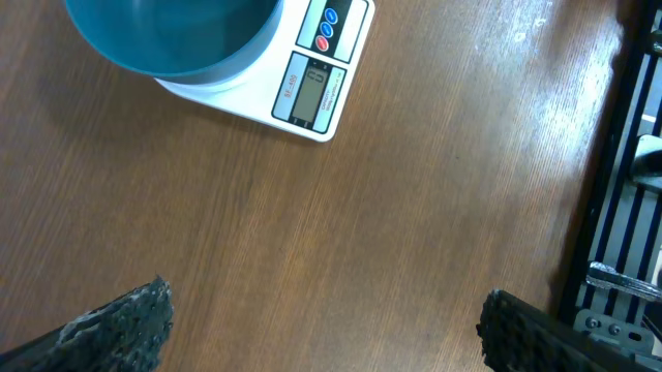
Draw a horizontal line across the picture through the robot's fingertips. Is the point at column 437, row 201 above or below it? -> above
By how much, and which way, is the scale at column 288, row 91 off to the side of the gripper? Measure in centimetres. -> left: 4.2 centimetres
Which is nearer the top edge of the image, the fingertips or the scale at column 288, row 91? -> the scale at column 288, row 91
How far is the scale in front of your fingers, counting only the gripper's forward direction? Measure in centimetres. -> about 25.6 centimetres
